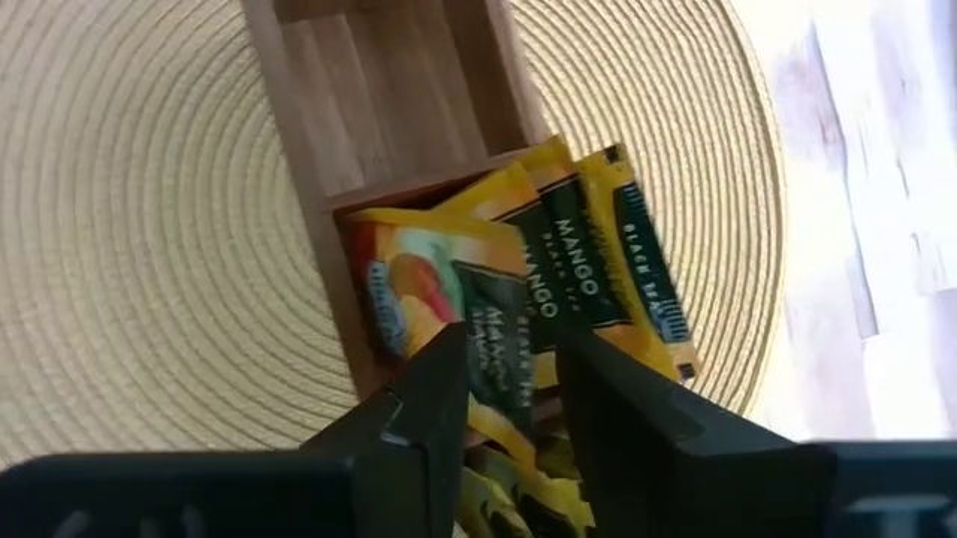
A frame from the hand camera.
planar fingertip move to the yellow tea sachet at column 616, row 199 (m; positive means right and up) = +0.025, +0.028
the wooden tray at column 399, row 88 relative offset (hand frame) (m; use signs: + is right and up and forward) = -0.040, +0.054, +0.100
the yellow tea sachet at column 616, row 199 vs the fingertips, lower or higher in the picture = higher
